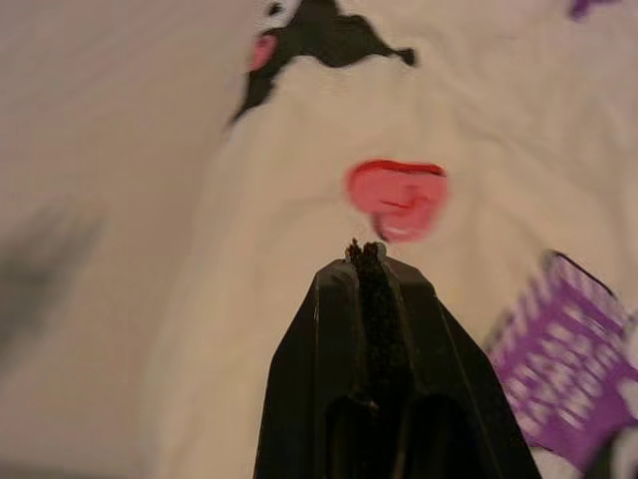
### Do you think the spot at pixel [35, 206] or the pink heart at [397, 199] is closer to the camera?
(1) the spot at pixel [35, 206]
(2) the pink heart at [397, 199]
2

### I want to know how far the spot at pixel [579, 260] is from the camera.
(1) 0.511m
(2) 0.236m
2

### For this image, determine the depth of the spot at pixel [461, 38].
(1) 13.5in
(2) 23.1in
1

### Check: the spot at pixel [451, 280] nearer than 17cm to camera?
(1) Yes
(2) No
2

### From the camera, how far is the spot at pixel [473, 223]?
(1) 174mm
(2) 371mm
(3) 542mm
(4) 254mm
4

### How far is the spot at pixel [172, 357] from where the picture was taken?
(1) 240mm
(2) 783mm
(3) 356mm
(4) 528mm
1

